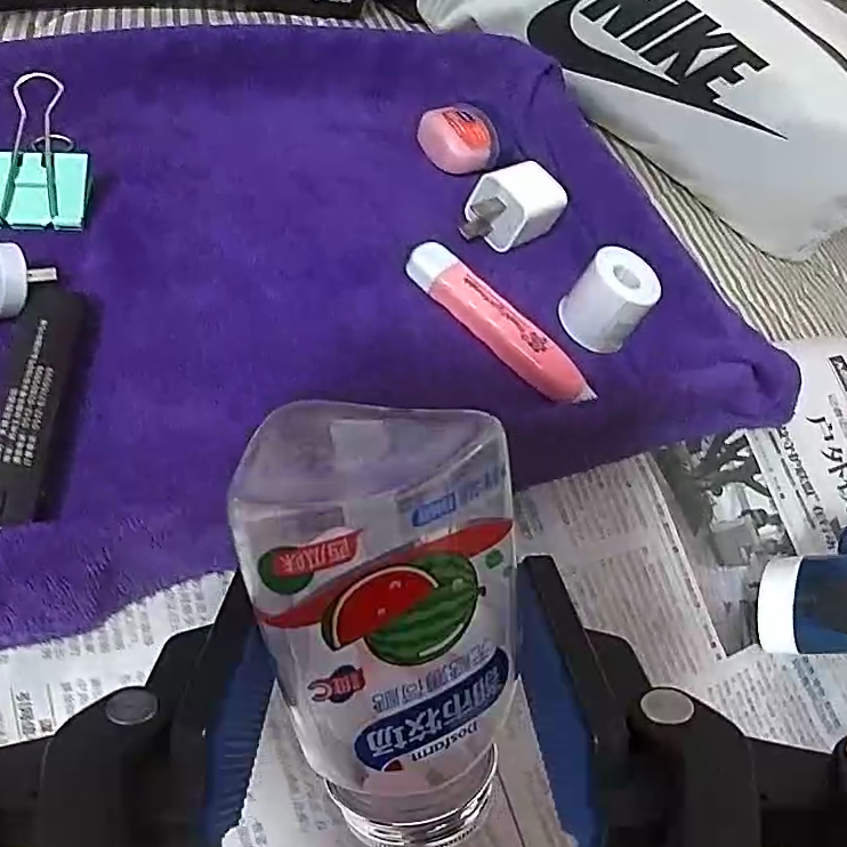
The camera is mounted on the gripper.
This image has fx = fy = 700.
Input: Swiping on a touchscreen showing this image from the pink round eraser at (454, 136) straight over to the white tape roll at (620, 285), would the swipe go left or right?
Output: right
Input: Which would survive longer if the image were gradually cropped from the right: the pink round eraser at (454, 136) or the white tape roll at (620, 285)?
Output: the pink round eraser
